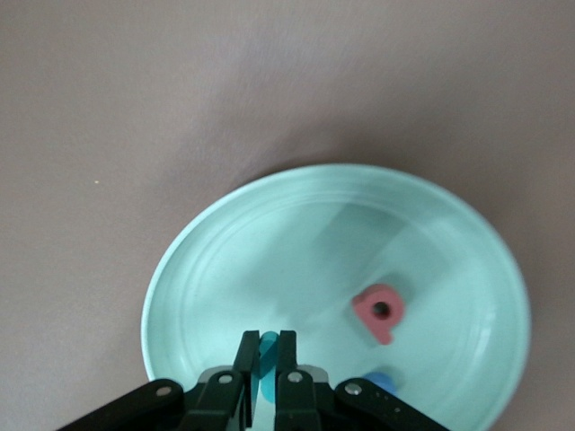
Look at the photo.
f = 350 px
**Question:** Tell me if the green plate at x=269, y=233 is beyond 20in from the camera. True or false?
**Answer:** false

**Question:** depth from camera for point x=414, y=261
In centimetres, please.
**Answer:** Around 18.1cm.

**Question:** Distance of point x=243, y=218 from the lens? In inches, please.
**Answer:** Estimated at 6.7in.

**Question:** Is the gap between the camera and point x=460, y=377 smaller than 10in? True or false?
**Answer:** true

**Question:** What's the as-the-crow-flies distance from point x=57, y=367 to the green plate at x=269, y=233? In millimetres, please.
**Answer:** About 162mm.

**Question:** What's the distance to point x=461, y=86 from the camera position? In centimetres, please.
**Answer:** It's roughly 16.4cm from the lens.

